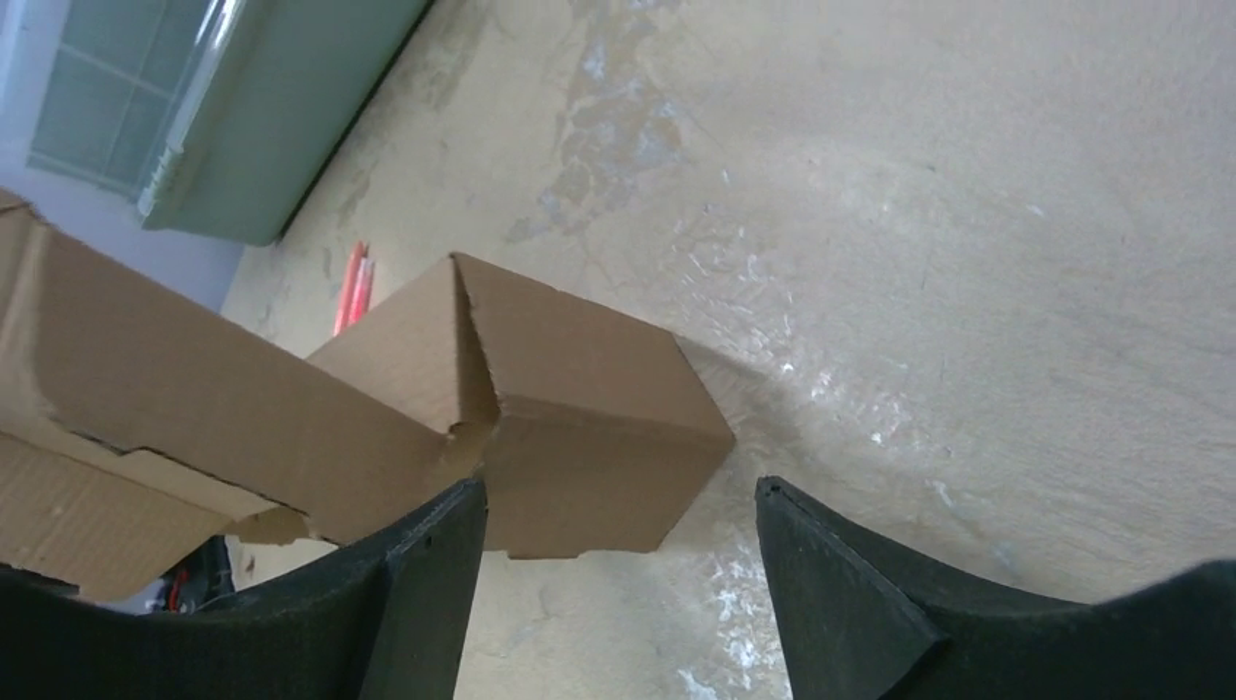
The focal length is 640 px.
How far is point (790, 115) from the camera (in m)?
0.217
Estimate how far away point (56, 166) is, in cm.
50.2
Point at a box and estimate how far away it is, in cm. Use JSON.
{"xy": [182, 436], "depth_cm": 11.7}
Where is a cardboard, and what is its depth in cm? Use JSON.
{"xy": [556, 387], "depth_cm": 16.2}
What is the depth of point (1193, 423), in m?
0.127
